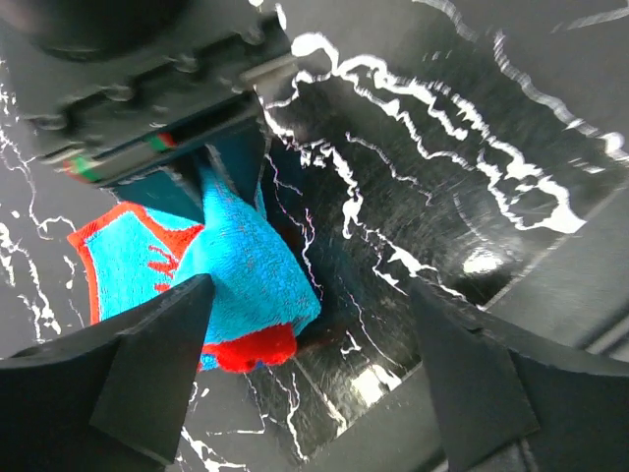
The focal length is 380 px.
The distance between the lens and the point at x=484, y=350 is 0.088 meters.
The point at x=134, y=221 sits 0.248 meters from the camera.
Comparing how far the point at x=102, y=325 and the point at x=335, y=129 are from the camera, the nearer is the point at x=102, y=325.
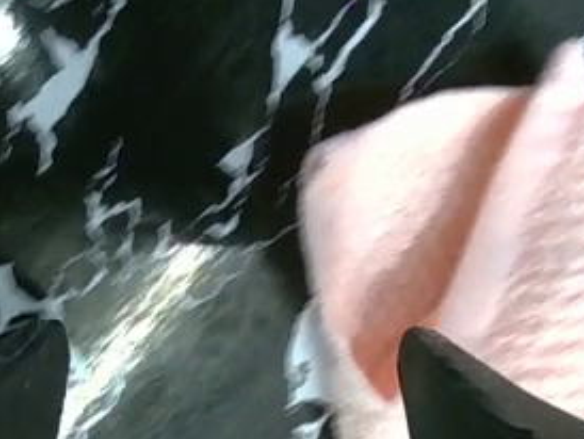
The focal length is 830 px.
The distance between the lens and the point at x=363, y=365 is 0.175 meters.
The point at x=425, y=199 sits 0.168 meters from the camera.
Comparing how far the point at x=37, y=75 and the point at x=582, y=28 are from the camera, the nearer is the point at x=37, y=75.
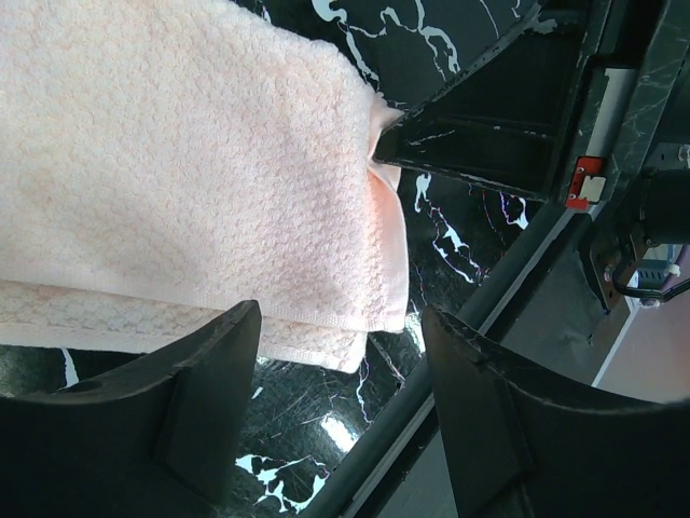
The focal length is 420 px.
The distance between the lens and the point at x=159, y=80 is 0.145 meters.
The point at x=418, y=163 sits 0.193 meters from the camera.
Comparing how far the point at x=303, y=207 and the point at x=242, y=370 are from the camera, the nearer is the point at x=242, y=370.
